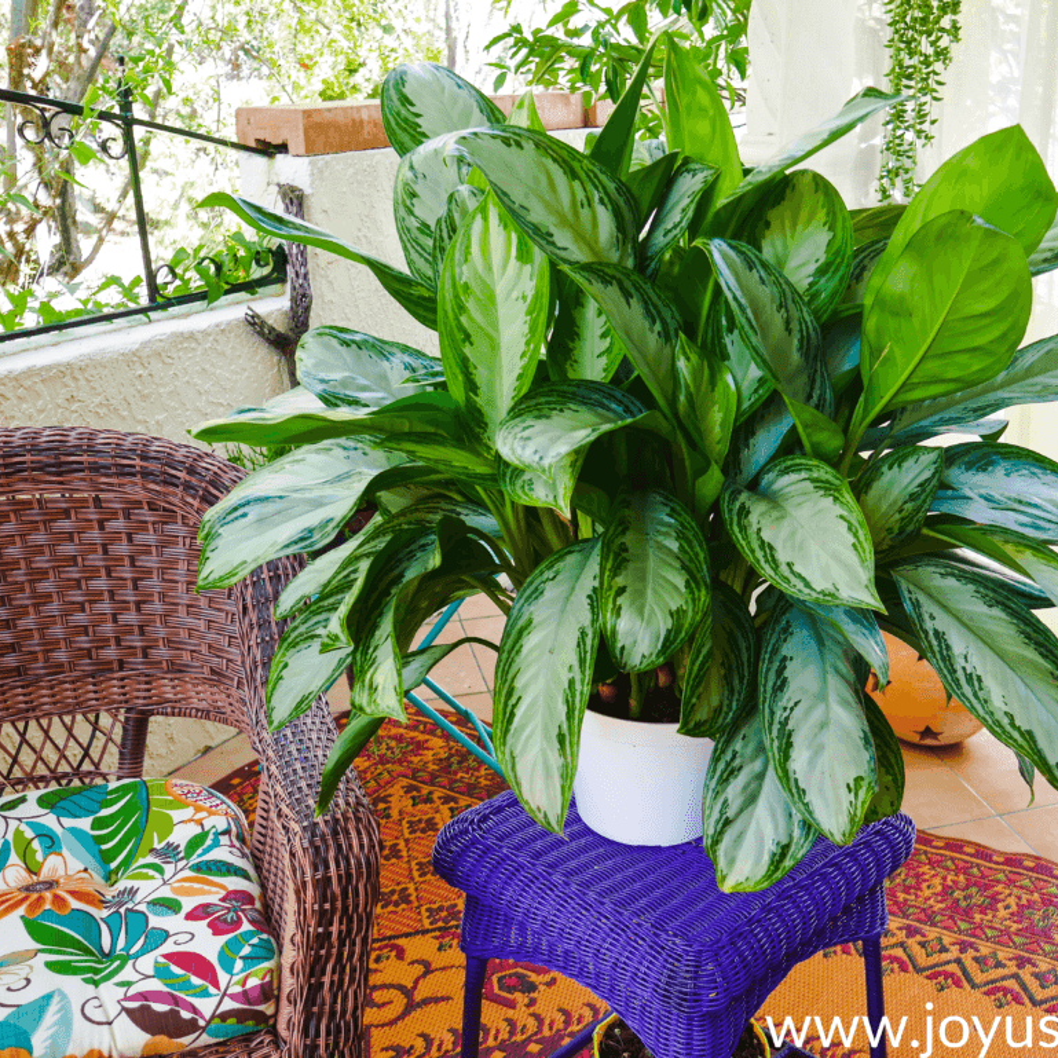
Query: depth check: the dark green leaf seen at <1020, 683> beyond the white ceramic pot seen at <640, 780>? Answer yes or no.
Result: No.
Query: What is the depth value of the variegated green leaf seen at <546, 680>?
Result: 128.0 centimetres or so.
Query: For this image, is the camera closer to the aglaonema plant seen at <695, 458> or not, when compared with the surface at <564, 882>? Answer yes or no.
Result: Yes.
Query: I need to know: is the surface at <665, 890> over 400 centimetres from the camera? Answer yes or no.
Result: No.
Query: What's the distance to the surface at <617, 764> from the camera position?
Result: Roughly 152.6 centimetres.
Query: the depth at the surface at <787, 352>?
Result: Close to 130.3 centimetres.
